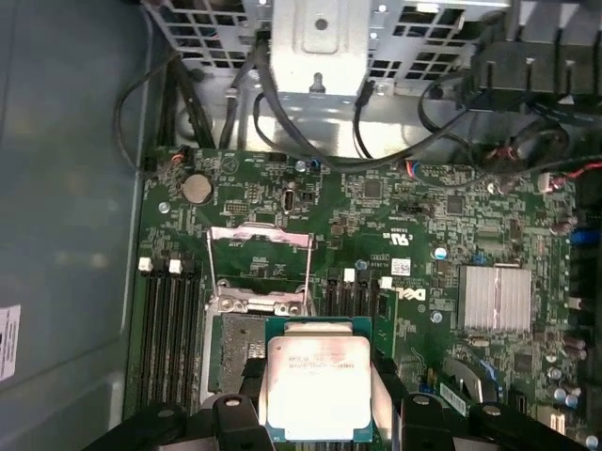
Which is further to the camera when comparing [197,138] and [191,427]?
[197,138]

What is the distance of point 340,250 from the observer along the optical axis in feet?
0.853

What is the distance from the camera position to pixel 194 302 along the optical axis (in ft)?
0.837

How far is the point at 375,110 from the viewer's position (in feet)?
0.918

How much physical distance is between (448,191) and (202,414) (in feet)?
0.716

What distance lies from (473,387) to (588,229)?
14.3cm

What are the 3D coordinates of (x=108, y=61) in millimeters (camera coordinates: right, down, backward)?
(-110, -97, -213)

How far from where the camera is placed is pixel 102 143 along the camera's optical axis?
0.214 meters

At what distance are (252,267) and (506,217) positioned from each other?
0.181m

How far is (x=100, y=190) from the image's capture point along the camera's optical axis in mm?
215

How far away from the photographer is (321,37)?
0.185m

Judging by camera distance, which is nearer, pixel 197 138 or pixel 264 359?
pixel 264 359

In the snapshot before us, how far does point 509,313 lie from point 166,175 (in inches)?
9.94

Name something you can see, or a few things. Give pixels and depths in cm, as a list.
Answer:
- cover (261,230): 25.9 cm

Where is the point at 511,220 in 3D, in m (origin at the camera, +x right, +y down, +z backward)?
(0.148, -0.007, -0.258)

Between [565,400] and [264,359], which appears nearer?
[264,359]

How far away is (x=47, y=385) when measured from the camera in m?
0.180

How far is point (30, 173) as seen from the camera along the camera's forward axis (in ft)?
0.516
